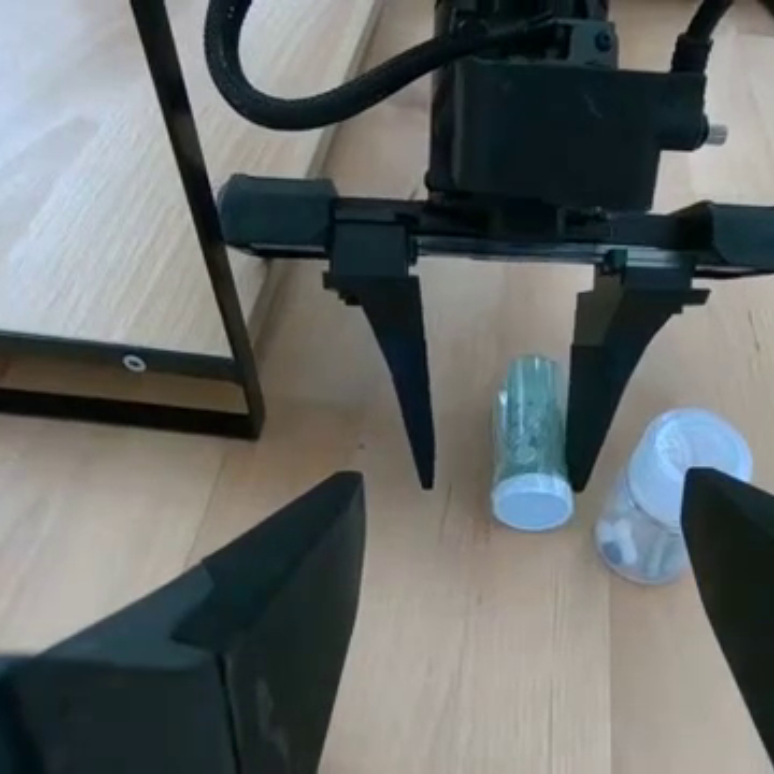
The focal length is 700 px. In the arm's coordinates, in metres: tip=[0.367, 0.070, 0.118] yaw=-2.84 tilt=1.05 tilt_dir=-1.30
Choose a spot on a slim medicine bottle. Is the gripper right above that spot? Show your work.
Slim medicine bottle: at (534, 439)
Going straight down, the gripper lands at: (488, 719)
Gap right in the picture ≈ 0.014 m
Gap up in the picture ≈ 0.083 m
Picture right, in the arm's axes = (cos(yaw), sin(yaw)) = (cos(-2.84), sin(-2.84)) = (-0.955, -0.297)
Picture up, in the arm's axes = (-sin(yaw), cos(yaw)) = (0.297, -0.955)
Move = gap right * picture right + gap up * picture up = 0.014 * (-0.955, -0.297) + 0.083 * (0.297, -0.955) = (0.011, -0.083) m
Target = tip + move = (0.367, 0.070) + (0.011, -0.083) = (0.378, -0.013) m
Length of the move = sqrt(0.011^2 + (-0.083)^2) = 0.084 m
Lined up (within 0.02 m)? 0.084 >= 0.02, so no
